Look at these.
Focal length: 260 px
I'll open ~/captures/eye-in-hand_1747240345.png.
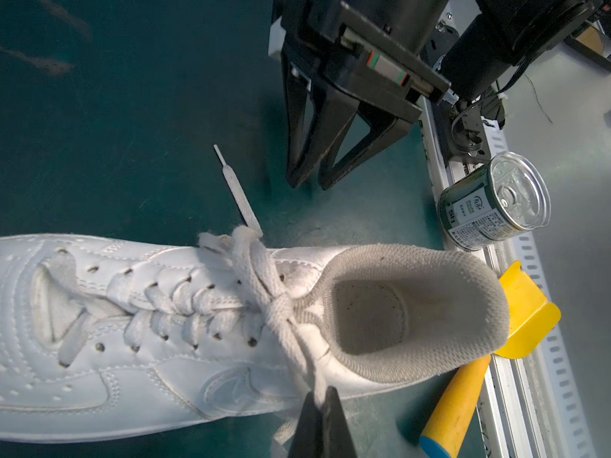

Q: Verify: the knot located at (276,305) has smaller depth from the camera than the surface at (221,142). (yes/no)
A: yes
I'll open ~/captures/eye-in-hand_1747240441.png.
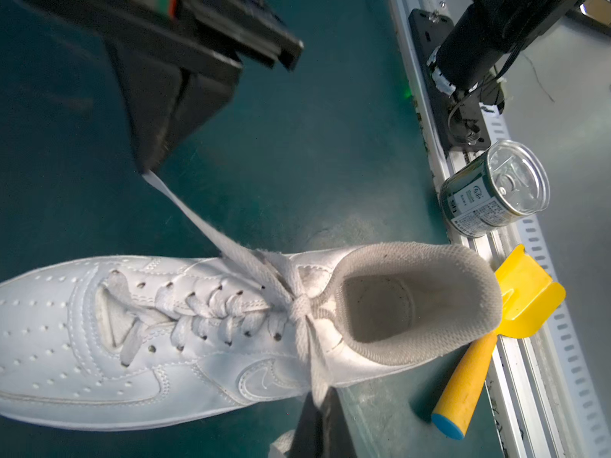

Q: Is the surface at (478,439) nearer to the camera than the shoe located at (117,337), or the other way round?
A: shoe located at (117,337)
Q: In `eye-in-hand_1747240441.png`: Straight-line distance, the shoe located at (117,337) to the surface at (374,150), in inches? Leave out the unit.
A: 10.2
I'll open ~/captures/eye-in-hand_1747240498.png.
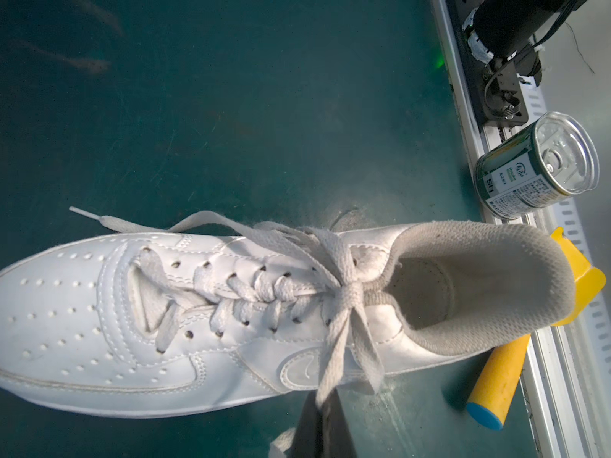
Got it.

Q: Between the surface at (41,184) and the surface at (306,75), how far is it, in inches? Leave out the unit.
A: 8.3
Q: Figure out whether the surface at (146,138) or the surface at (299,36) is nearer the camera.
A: surface at (146,138)
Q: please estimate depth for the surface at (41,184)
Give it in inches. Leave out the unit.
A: 7.0
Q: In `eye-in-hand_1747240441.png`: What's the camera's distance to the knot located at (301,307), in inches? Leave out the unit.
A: 4.4
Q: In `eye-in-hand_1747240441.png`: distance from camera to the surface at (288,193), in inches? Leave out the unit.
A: 9.5
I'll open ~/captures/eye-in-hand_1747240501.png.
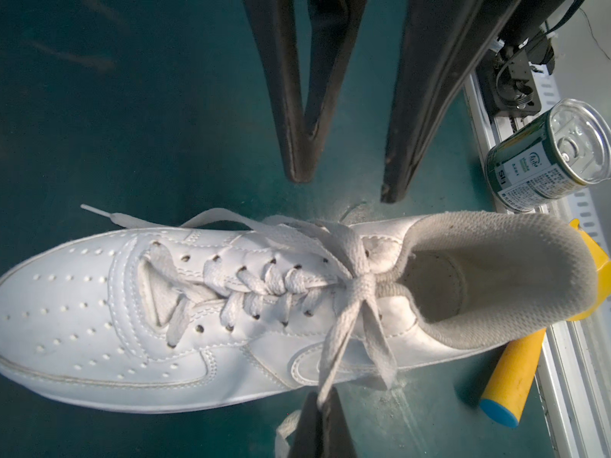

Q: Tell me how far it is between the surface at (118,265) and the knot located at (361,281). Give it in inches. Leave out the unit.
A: 4.1
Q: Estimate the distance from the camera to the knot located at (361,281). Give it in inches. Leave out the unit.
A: 3.6
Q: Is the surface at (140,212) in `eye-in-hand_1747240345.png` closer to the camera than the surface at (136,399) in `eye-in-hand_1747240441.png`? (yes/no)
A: no
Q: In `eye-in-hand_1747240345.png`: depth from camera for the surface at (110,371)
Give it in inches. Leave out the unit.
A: 4.2
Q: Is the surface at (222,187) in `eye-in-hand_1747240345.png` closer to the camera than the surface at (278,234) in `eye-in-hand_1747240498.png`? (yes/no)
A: no
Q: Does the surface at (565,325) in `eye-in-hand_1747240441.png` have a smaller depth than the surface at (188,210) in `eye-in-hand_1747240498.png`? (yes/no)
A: no
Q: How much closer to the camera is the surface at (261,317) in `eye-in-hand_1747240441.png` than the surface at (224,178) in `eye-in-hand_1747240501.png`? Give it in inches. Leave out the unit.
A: 3.2
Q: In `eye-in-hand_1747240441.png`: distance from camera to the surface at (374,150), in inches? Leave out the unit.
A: 11.1
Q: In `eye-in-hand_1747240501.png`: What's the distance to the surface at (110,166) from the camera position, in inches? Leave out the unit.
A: 7.4
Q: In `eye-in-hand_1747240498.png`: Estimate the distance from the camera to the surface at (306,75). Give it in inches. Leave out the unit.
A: 9.8
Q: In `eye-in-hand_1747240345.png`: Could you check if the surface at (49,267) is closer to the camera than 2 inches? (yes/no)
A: no
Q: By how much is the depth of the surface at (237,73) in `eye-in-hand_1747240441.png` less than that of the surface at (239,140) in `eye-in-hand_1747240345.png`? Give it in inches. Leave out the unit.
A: 4.6
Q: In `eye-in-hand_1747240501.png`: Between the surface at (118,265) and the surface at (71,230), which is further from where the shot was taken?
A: surface at (71,230)
